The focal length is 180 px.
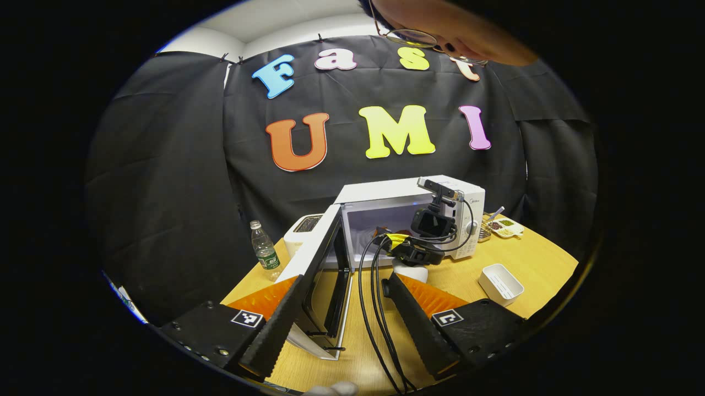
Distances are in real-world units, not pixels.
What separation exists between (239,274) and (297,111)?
37.67 inches

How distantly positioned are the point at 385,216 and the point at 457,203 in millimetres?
300

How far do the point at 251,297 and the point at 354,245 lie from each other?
443 mm

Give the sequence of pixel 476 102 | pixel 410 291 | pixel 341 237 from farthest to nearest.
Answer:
pixel 476 102 > pixel 341 237 > pixel 410 291

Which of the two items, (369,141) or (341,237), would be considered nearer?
(341,237)

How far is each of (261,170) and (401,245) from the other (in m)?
0.720

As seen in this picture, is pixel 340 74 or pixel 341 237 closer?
pixel 341 237

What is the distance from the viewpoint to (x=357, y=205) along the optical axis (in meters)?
0.399

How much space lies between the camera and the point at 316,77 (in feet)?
2.162

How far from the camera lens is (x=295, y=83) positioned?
66.2cm

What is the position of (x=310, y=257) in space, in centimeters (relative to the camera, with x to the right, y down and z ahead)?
(-4.7, 7.5, 19.1)

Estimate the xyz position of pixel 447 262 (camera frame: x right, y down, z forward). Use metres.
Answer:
(0.282, 0.205, 0.431)

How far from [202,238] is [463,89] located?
157.4cm

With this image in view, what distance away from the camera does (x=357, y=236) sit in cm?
61.1

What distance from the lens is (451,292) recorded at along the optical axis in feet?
1.026

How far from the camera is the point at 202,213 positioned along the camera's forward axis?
22.12 inches

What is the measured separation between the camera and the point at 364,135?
0.734 metres

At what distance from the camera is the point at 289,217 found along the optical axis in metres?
0.780

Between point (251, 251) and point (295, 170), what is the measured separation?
0.535 metres

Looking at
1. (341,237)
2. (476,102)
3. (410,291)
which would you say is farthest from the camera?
(476,102)

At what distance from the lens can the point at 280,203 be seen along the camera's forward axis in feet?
2.519

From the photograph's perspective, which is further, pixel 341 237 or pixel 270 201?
pixel 270 201

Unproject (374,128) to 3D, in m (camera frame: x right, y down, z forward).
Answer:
(0.108, -0.370, 0.729)
